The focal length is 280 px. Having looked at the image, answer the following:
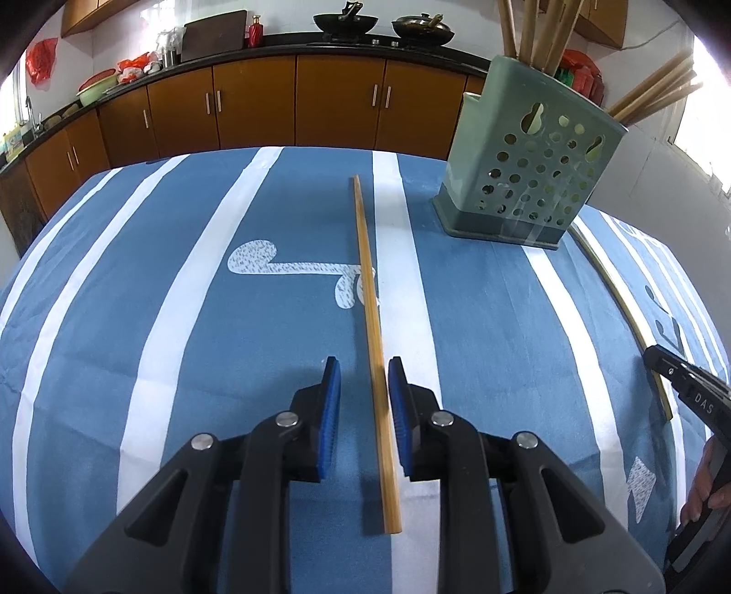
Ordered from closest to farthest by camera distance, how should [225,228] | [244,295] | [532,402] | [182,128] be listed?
[532,402]
[244,295]
[225,228]
[182,128]

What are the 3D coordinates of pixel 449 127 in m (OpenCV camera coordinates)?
(0.414, -0.830, 1.137)

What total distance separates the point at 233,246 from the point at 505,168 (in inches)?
7.87

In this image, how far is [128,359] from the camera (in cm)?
11.6

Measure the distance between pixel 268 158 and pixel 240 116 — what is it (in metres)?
1.105

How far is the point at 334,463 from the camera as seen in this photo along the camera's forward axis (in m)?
0.104

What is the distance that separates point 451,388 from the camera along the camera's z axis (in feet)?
0.433

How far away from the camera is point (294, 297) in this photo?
0.518 ft

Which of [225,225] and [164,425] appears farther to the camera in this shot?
[225,225]

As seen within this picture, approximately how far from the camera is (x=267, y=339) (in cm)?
13.9

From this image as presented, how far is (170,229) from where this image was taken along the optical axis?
0.609ft

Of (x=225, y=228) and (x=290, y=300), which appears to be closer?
(x=290, y=300)

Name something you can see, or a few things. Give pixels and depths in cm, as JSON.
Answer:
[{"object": "cloth", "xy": [598, 324], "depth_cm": 17.2}, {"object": "green perforated utensil holder", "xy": [526, 169], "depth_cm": 16.4}, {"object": "bamboo chopstick", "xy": [371, 315], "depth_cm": 15.2}]

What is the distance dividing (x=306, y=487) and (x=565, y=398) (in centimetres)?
15.1

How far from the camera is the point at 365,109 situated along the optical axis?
1063 millimetres

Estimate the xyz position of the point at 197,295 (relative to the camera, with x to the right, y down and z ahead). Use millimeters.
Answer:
(-102, -2, 150)

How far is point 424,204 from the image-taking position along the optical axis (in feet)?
0.780

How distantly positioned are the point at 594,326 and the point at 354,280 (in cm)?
19.5
